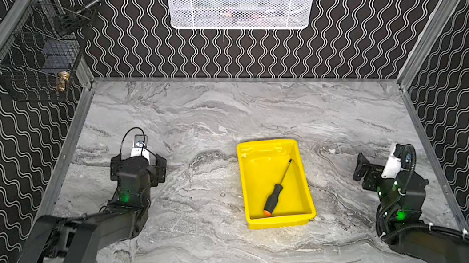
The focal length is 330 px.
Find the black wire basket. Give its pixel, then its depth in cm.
(39, 56), 95.8 cm
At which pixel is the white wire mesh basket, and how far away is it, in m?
(246, 1), 0.614 m
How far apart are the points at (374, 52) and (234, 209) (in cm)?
73.6
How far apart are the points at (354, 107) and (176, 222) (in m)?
0.72
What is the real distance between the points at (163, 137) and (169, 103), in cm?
13.9
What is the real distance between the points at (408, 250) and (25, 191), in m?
0.94
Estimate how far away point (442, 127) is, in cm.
103.8
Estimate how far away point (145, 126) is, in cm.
110.6
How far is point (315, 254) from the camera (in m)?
0.85
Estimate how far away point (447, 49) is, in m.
1.02
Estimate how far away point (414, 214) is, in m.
0.70
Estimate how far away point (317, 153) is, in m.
1.03
